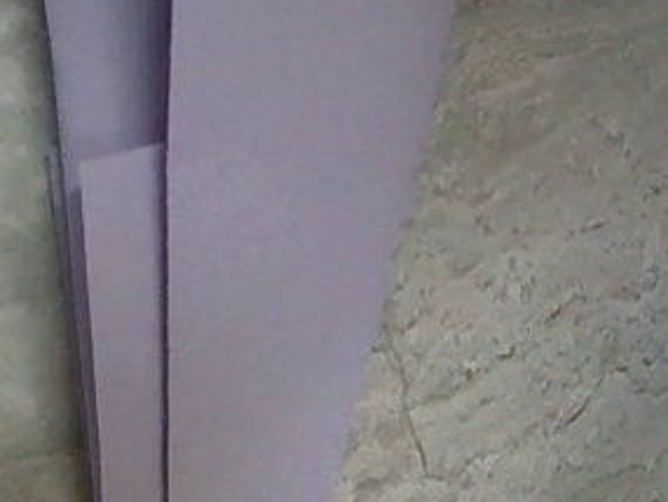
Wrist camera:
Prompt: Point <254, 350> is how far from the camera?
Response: 8.8cm

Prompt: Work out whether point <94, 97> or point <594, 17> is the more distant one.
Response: point <594, 17>

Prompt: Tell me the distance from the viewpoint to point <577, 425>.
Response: 13.3cm

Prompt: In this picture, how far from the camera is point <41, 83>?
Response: 7.0cm

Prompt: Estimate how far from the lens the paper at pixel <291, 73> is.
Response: 8.7cm

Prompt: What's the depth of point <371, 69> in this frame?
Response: 9.5cm

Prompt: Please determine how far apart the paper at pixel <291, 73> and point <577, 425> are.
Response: 7.2cm

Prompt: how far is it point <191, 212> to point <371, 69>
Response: 2.7cm

